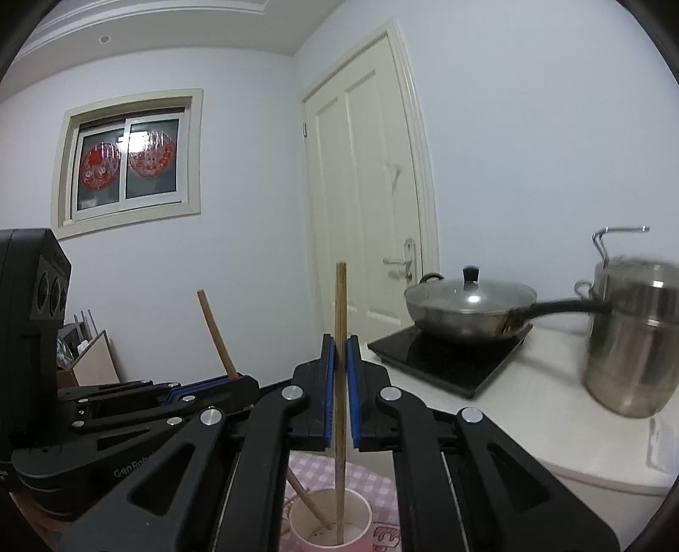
| depth order the surface at (402,127) vs the surface at (149,174) - farther | the surface at (149,174) |
| depth order the surface at (166,99) vs the surface at (465,76) - farther | the surface at (166,99) |
| camera depth of the surface at (144,205) | 47.7 in |
| sensor-to-surface at (186,123) distance | 50.1 in |
| estimated 3D distance, the surface at (144,205) to the surface at (127,364) | 38.0 in |
| depth at the surface at (127,364) | 44.5 in |
| true distance the surface at (186,123) to the surface at (166,99) | 9.4 in |
